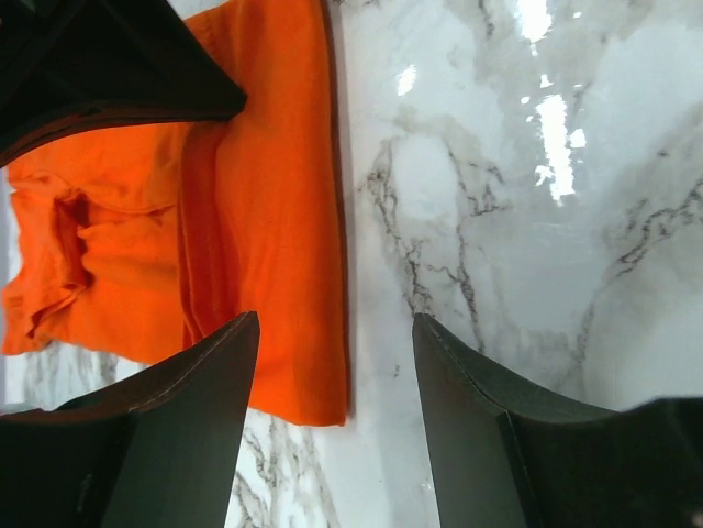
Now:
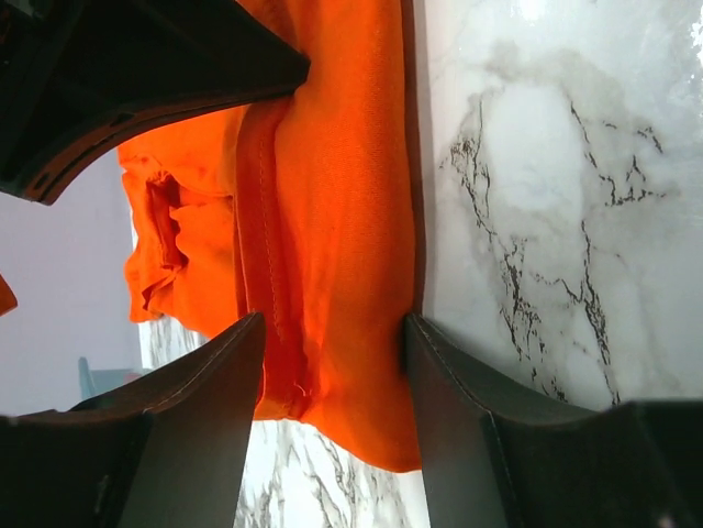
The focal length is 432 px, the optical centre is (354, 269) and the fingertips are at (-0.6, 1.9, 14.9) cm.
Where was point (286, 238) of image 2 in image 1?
[225, 239]
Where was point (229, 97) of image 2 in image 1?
[180, 113]
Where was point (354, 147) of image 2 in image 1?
[292, 165]
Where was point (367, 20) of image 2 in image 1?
[304, 67]
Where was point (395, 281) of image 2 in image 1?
[325, 274]
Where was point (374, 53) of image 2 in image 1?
[310, 92]
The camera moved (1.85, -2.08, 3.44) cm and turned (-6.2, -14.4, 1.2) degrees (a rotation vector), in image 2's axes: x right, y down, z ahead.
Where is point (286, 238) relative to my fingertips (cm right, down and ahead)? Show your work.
Match in image 1: (225, 239)
Lens distortion: small
Without the rotation = (225, 239) rotated by (6.2, 14.4, -1.2) degrees = (335, 195)
Shift in x = 335 − 286 = 49 px
Pixels from centre = 335 − 354 = -19 px
Depth = (focal length × move right − pixels from centre × move ahead) ÷ shift = (432 × 1.85 − (-19) × 3.44) ÷ 49 = (799.2 − (-65.36)) ÷ 49 = 864.56 ÷ 49 = 17.6 cm
Right of the camera = (x − centre x) × depth ÷ focal length = (286 − 354) × 17.6 ÷ 432 = -2.8 cm
Down from the camera = (y − centre y) × depth ÷ focal length = (238 − 269) × 17.6 ÷ 432 = -1.3 cm
From the fingertips = (right, down, depth) − fingertips = (-2.8, -1.3, 17.6) − (-0.6, 1.9, 14.9) = (-2.2, -3.2, 2.7) cm
Between the fingers? no
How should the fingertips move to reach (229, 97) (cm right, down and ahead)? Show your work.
Match in image 1: (180, 113)
Lens distortion: small
Without the rotation = (180, 113) rotated by (6.2, 14.4, -1.2) degrees = (289, 73)
Shift in x = 289 − 229 = 60 px
Pixels from centre = 289 − 354 = -65 px
Depth = (focal length × move right − pixels from centre × move ahead) ÷ shift = (432 × 1.85 − (-65) × 3.44) ÷ 60 = (799.2 − (-223.6)) ÷ 60 = 1022.8 ÷ 60 = 17.0 cm
Right of the camera = (x − centre x) × depth ÷ focal length = (229 − 354) × 17.0 ÷ 432 = -4.9 cm
Down from the camera = (y − centre y) × depth ÷ focal length = (97 − 269) × 17.0 ÷ 432 = -6.8 cm
From the fingertips = (right, down, depth) − fingertips = (-4.9, -6.8, 17.0) − (-0.6, 1.9, 14.9) = (-4.3, -8.7, 2.1) cm
Between the fingers? no
